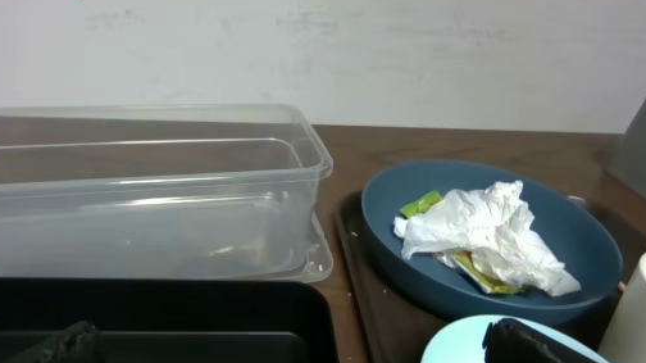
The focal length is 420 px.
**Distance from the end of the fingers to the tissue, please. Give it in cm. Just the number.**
30.3

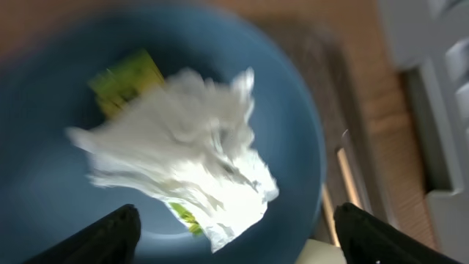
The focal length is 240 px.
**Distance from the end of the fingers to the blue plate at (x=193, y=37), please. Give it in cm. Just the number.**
12.3

